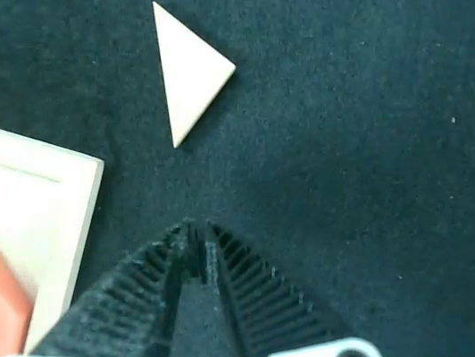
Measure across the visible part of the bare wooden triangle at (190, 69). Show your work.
True size ≈ 2.4 cm
Edges: (162, 74), (233, 63)
Size in pixels = √((233 - 162)² + (74 - 63)²) = 72 px
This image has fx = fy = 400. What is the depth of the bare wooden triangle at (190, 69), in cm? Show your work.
Depth = focal length × true size / size in pixels = 400 × 2.4 / 72 = 13.3 cm
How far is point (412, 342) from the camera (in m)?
0.155
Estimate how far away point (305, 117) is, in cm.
14.5
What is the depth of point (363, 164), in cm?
14.7
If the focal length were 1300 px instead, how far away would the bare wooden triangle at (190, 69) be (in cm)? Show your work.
Depth = focal length × true size / size in pixels = 1300 × 2.4 / 72 = 43.3 cm
